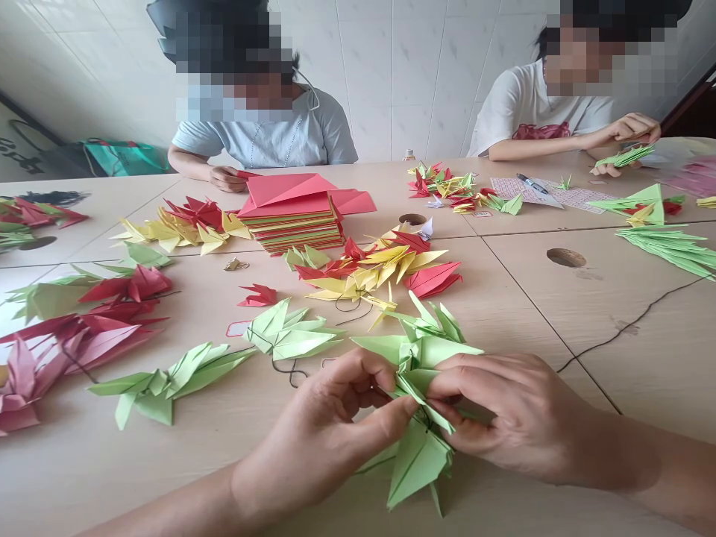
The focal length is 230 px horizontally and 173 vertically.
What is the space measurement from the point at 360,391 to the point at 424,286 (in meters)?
0.171

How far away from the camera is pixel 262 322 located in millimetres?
272

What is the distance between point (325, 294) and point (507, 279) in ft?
0.825

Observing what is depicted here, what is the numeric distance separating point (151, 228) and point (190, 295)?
228 mm

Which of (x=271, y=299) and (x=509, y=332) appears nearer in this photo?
(x=509, y=332)

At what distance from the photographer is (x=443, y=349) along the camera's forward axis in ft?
0.591

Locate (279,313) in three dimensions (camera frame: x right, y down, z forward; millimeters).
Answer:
(-85, 66, 268)

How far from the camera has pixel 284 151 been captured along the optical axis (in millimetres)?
727

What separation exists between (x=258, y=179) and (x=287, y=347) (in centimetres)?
36.7

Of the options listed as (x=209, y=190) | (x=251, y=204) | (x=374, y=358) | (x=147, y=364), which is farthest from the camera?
(x=209, y=190)

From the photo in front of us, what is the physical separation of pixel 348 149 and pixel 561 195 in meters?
0.636

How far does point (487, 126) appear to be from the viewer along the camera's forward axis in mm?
693

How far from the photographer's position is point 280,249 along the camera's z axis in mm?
409

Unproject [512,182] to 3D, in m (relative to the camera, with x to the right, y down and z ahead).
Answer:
(0.386, -0.284, 0.556)

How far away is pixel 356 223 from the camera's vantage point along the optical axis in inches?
18.39

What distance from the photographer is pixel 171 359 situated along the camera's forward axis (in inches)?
10.94

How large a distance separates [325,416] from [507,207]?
1.687ft

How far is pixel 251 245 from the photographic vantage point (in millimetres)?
451

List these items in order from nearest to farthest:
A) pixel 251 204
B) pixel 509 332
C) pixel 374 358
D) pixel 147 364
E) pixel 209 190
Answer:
pixel 374 358, pixel 509 332, pixel 147 364, pixel 251 204, pixel 209 190

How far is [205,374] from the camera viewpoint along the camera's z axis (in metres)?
0.245

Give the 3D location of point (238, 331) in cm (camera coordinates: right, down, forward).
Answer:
(-14.2, 10.0, 29.5)

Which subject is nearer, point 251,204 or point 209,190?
point 251,204
